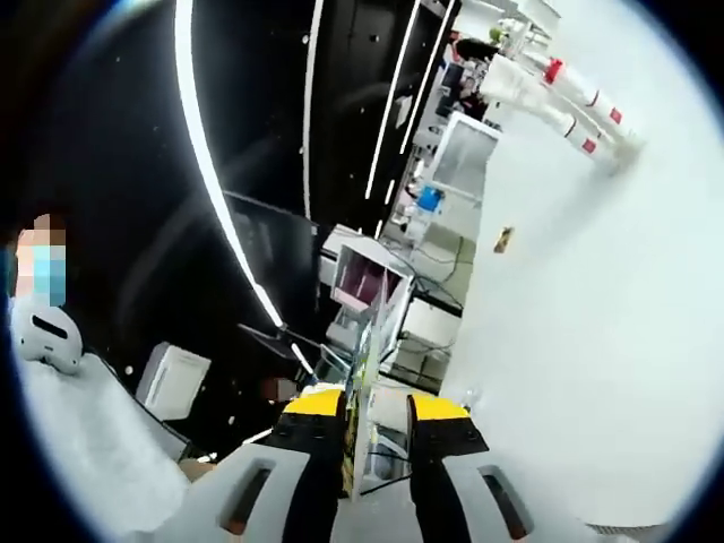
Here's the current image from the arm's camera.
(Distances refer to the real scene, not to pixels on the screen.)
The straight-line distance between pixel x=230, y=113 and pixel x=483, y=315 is 8.0 feet.
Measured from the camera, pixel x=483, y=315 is 1.4 feet away.
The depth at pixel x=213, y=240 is 7.0 feet.
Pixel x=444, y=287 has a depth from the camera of 12.6 feet.
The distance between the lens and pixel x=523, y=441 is 0.5 feet.
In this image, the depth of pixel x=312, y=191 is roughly 11.3 feet.
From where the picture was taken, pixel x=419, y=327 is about 6.4 feet away.
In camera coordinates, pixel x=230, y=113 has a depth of 4.7 feet.
